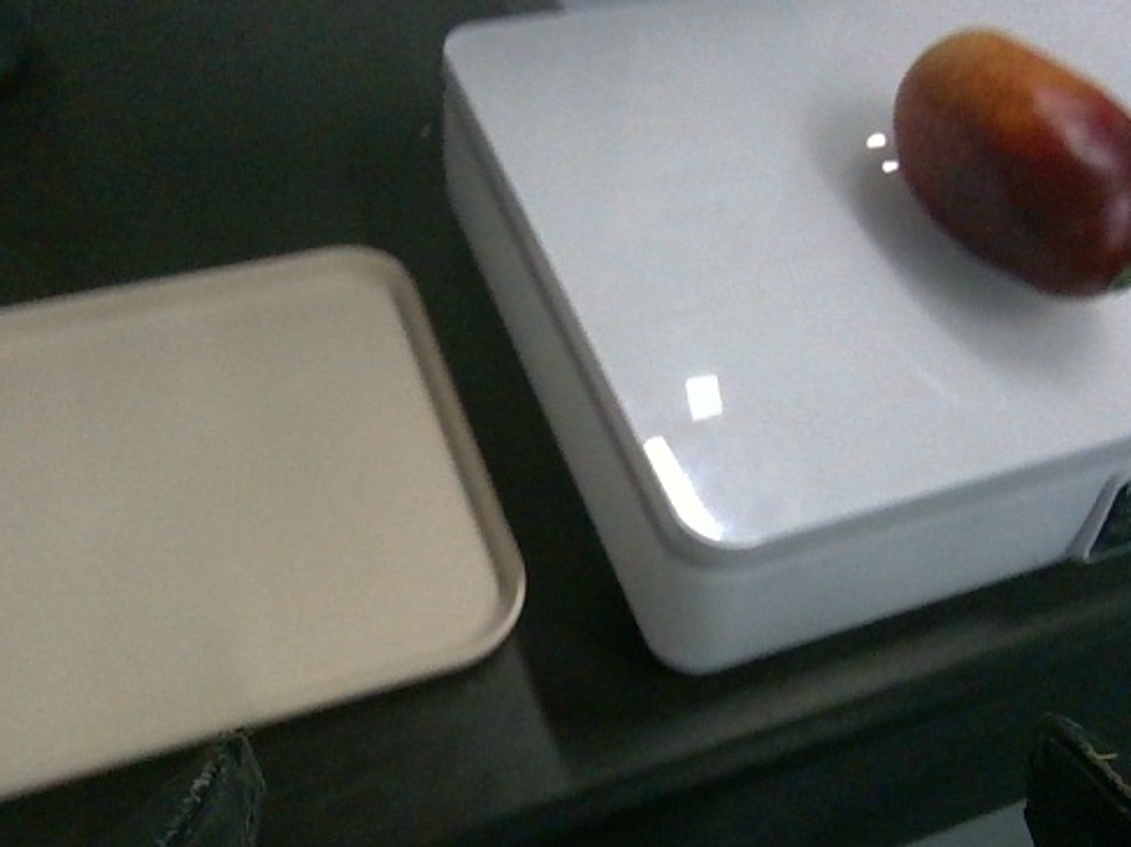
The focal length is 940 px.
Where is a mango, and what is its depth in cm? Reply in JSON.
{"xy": [1025, 161], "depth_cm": 28.5}
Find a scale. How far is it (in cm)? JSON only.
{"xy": [827, 428], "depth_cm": 28.9}
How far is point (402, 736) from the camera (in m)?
0.323
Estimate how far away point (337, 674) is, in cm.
33.2
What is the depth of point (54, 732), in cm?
31.7
